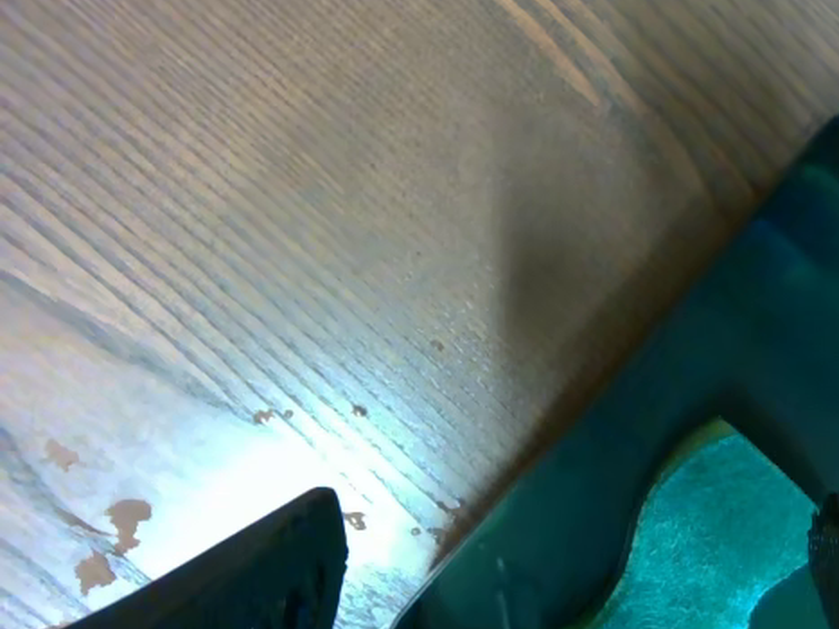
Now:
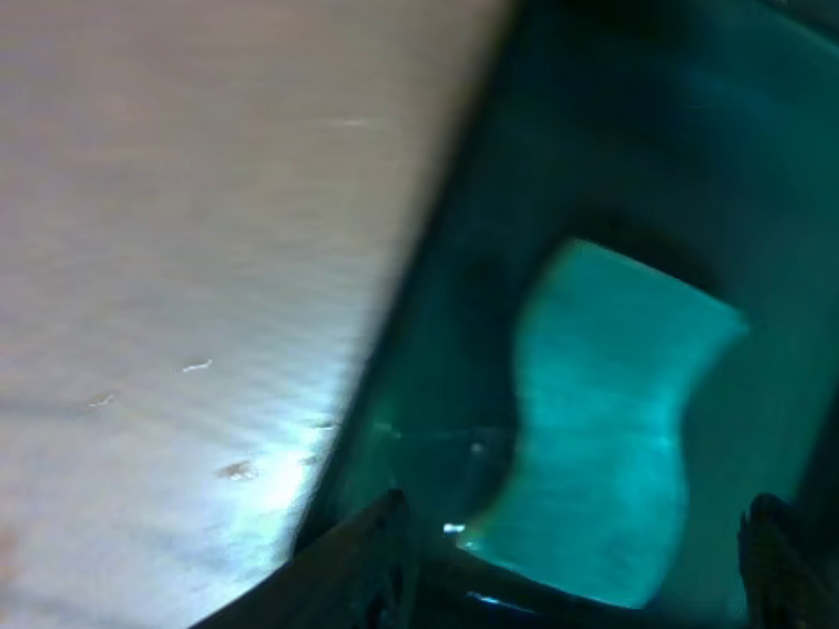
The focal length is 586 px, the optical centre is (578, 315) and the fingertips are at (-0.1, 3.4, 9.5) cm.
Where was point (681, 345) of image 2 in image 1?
[780, 543]
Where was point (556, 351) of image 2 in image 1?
[674, 512]
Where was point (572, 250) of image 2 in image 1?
[715, 426]
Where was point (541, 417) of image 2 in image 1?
[644, 570]
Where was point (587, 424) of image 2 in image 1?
[680, 589]
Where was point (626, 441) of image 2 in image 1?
[709, 617]
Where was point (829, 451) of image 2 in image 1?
out of view
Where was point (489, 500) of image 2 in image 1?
[566, 628]
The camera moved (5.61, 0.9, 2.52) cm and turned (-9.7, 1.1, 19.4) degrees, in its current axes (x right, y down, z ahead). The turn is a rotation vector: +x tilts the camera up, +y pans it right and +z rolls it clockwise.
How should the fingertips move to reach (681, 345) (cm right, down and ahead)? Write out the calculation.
Same point in image 1: (780, 543)
Lens distortion: small
With the camera's turn undone = (780, 543) rotated by (9.7, -1.1, -19.4) degrees = (805, 363)
Shift in x = 805 − 681 = 124 px
Pixels from centre = 805 − 578 = 227 px
Depth = (focal length × move right − pixels from centre × move ahead) / shift = (586 × 5.61 − 227 × 2.52) / 124 = (3287.46 − 572.04) / 124 = 2715.42 / 124 = 21.9 cm
Right of the camera = (x − centre x) × depth / focal length = (681 − 578) × 21.9 / 586 = 3.8 cm
Down from the camera = (y − centre y) × depth / focal length = (345 − 315) × 21.9 / 586 = 1.1 cm
Offset = (right, down, depth) − fingertips = (3.8, 1.1, 21.9) − (-0.1, 3.4, 9.5) = (3.9, -2.3, 12.4) cm
Between the fingers? no
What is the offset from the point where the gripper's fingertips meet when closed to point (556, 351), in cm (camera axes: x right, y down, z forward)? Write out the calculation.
Same point in image 1: (674, 512)
Lens distortion: small
With the camera's turn undone = (674, 512) rotated by (9.7, -1.1, -19.4) degrees = (701, 369)
Shift in x = 701 − 556 = 145 px
Pixels from centre = 701 − 578 = 123 px
Depth = (focal length × move right − pixels from centre × move ahead) / shift = (586 × 5.61 − 123 × 2.52) / 145 = (3287.46 − 309.96) / 145 = 2977.5 / 145 = 20.5 cm
Right of the camera = (x − centre x) × depth / focal length = (556 − 578) × 20.5 / 586 = -0.8 cm
Down from the camera = (y − centre y) × depth / focal length = (351 − 315) × 20.5 / 586 = 1.3 cm
Offset = (right, down, depth) − fingertips = (-0.8, 1.3, 20.5) − (-0.1, 3.4, 9.5) = (-0.7, -2.1, 11.0) cm
Between the fingers? no
